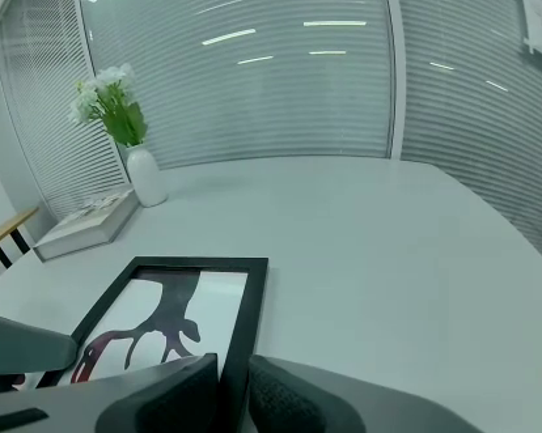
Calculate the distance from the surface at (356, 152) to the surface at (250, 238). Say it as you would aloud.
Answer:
Five hundred sixty-four millimetres
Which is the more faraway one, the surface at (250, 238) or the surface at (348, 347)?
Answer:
The surface at (250, 238)
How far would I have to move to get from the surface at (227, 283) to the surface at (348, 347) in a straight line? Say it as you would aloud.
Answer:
Ninety-nine millimetres
